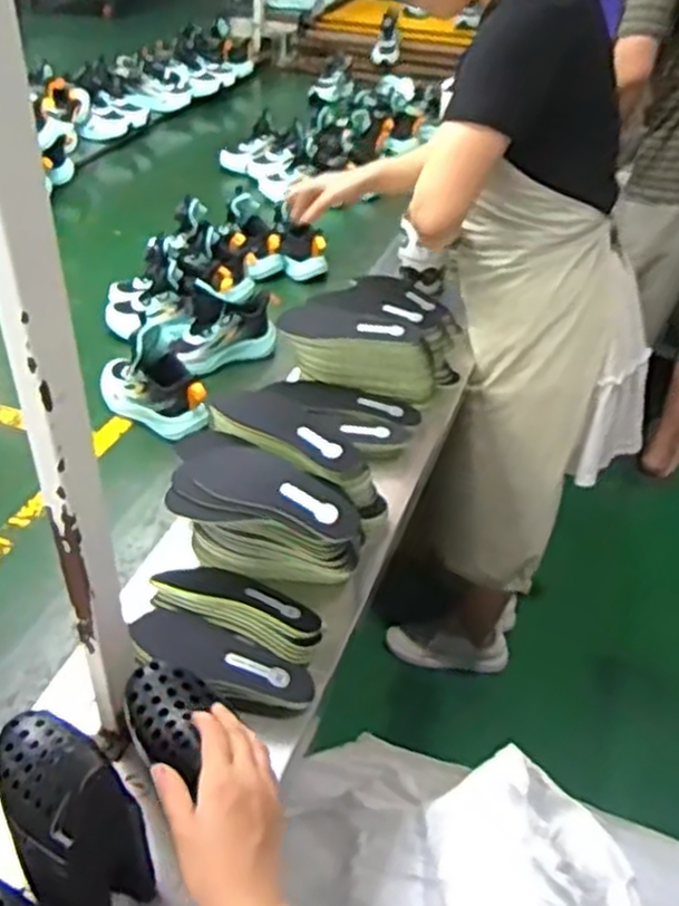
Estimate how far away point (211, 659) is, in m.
0.731
